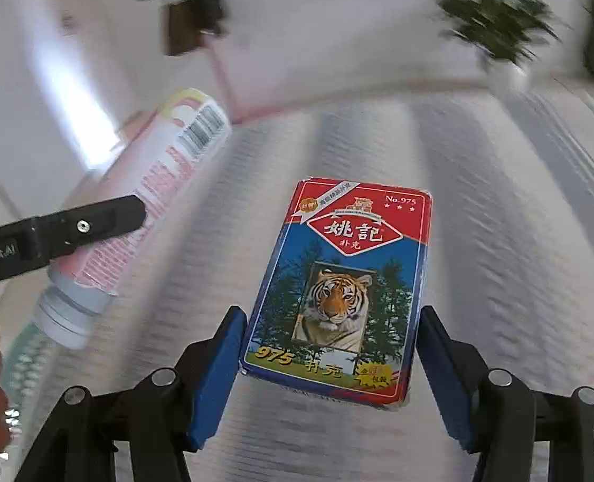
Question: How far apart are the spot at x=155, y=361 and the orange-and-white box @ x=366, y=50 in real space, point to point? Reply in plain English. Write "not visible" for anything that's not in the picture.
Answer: not visible

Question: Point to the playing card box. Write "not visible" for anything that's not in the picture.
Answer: x=340, y=282

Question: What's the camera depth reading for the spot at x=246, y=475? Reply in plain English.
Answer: Around 0.149 m.

